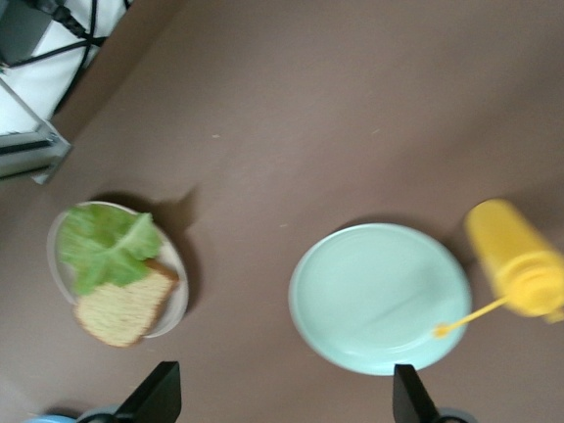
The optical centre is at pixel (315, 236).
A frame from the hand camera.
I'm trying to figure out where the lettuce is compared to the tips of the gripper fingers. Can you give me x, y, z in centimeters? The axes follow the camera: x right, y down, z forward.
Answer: (-24.0, -5.3, 28.4)
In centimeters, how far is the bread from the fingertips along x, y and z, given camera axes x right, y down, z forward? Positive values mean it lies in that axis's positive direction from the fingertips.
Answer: (-25.4, 4.2, 33.5)
